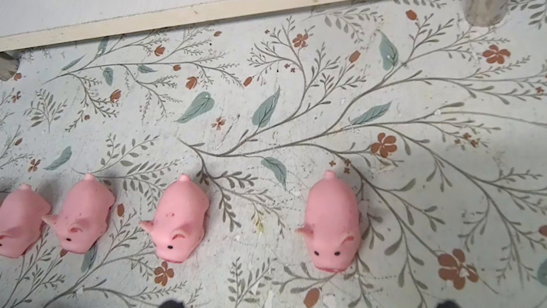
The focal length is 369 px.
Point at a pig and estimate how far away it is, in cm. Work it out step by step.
Location: (331, 223)
Opposite edges: (305, 213), (362, 232)
Apparent size = sqrt((362 - 305)^2 + (232 - 213)^2) = 60 px
Real size: about 3.3 cm
Distance from the camera = focal length * real size / apparent size = 369 * 3.3 / 60 = 20.3 cm
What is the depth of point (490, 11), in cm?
23.4
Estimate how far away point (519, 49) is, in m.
0.233
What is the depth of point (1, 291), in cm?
27.4
